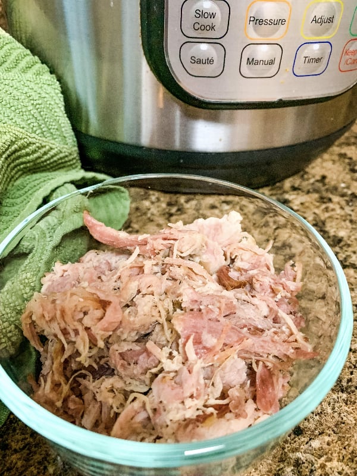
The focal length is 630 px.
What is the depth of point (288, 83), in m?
0.368
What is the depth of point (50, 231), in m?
0.355
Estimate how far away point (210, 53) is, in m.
0.348
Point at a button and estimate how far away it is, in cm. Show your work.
Position in the image: (203, 59)
Edges: (179, 55), (224, 62)
Apparent size = √((224 - 179)² + (62 - 55)²) = 46 px
Real size ≈ 2.5 cm
Depth = focal length × real size / apparent size = 630 × 2.5 / 46 = 34.2 cm
